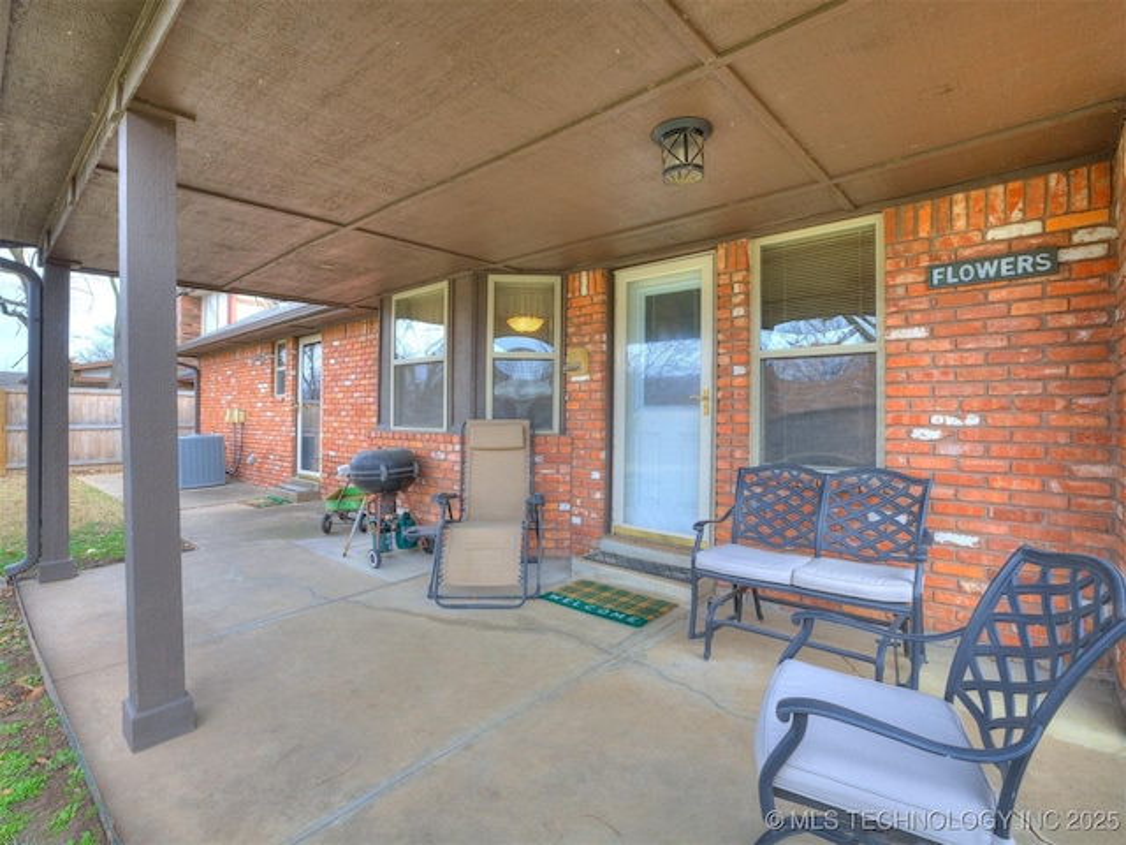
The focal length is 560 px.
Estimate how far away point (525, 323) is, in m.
4.734
